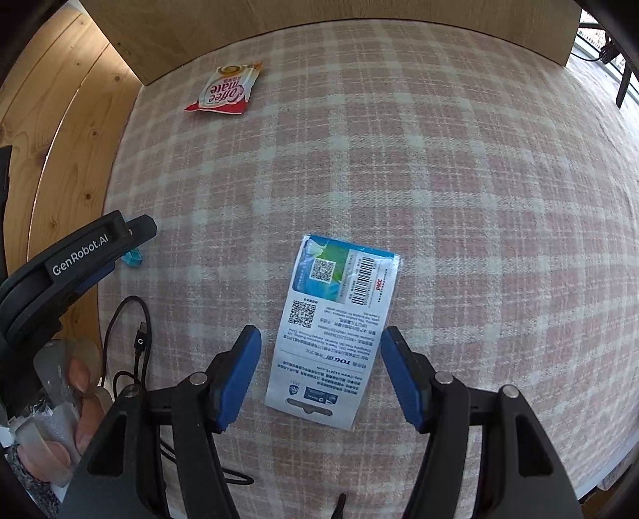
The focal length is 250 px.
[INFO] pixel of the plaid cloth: <439, 179>
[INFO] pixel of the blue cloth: no blue cloth in this image
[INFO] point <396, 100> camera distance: 14.5 cm
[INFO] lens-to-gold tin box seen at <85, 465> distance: no gold tin box in view
